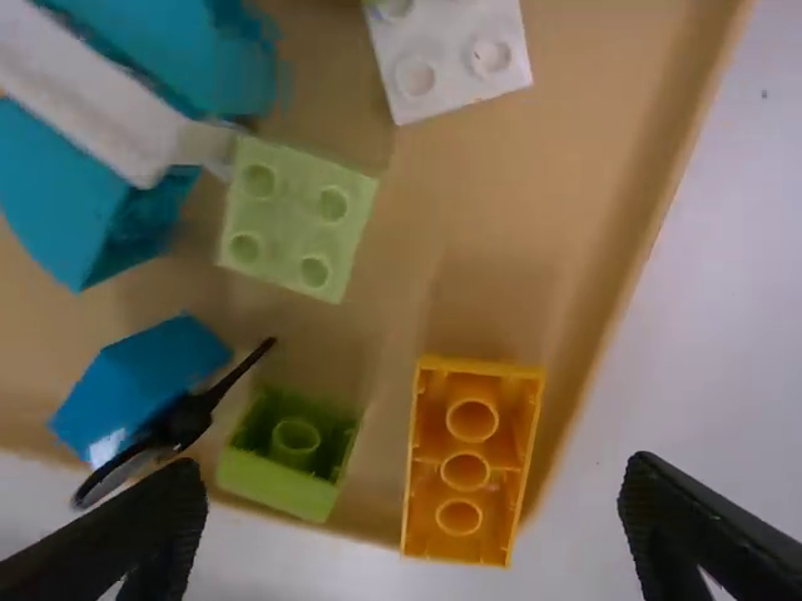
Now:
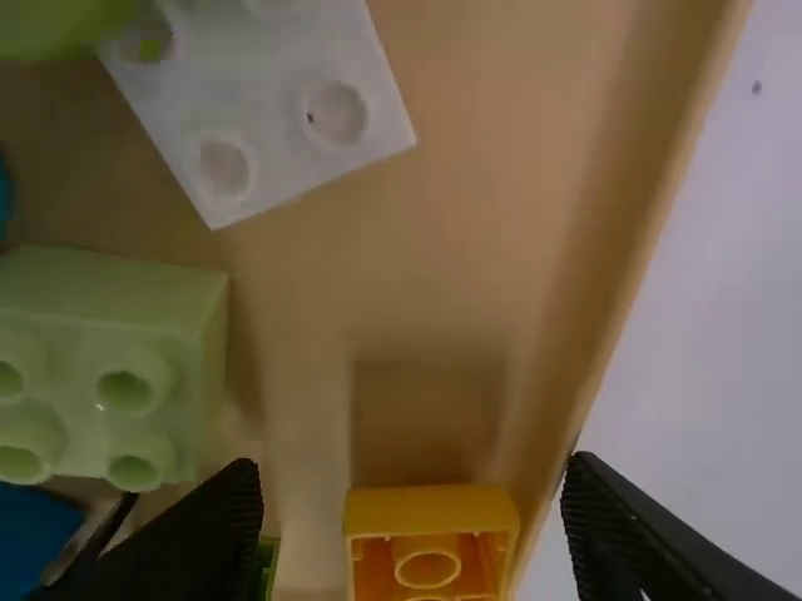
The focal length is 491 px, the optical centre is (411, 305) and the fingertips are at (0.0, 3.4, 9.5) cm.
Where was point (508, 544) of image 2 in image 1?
[537, 396]
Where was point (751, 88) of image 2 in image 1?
[760, 95]
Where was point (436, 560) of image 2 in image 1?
[480, 413]
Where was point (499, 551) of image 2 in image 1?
[530, 404]
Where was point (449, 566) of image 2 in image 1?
[489, 420]
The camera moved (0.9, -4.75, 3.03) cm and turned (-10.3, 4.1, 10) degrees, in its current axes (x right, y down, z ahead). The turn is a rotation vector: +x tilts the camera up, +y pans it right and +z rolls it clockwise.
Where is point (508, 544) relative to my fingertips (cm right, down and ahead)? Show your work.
In image 1: (537, 396)
Lens distortion: small
Corrected for the turn = (537, 396) rotated by (10.3, -4.1, -10) degrees = (505, 287)
Parallax in y = 287 - 544 = -257 px
Pixels from centre = 287 - 305 = -18 px
Depth = (focal length × move down - pixels from centre × move ahead) / parallax = (491 × (-4.75) - (-18) × 3.03) / (-257) = (-2332.25 - (-54.54)) / (-257) = -2277.71 / (-257) = 8.9 cm
Right of the camera = (x - centre x) × depth / focal length = (508 - 411) × 8.9 / 491 = 1.8 cm
Down from the camera = (y - centre y) × depth / focal length = (544 - 305) × 8.9 / 491 = 4.3 cm
From the fingertips = (right, down, depth) - fingertips = (1.8, 4.3, 8.9) - (0.0, 3.4, 9.5) = (1.8, 0.9, -0.6) cm
Would closing now pinch that exact spot? yes
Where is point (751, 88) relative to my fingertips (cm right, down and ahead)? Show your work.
In image 1: (760, 95)
Lens distortion: small
Corrected for the turn = (760, 95) rotated by (10.3, -4.1, -10) degrees = (693, -67)
Parallax in y = -67 - 88 = -155 px
Pixels from centre = -67 - 305 = -372 px
Depth = (focal length × move down - pixels from centre × move ahead) / parallax = (491 × (-4.75) - (-372) × 3.03) / (-155) = (-2332.25 - (-1127.16)) / (-155) = -1205.09 / (-155) = 7.8 cm
Right of the camera = (x - centre x) × depth / focal length = (751 - 411) × 7.8 / 491 = 5.4 cm
Down from the camera = (y - centre y) × depth / focal length = (88 - 305) × 7.8 / 491 = -3.4 cm
From the fingertips = (right, down, depth) - fingertips = (5.4, -3.4, 7.8) - (0.0, 3.4, 9.5) = (5.4, -6.8, -1.7) cm
Would closing now pinch that exact spot? no
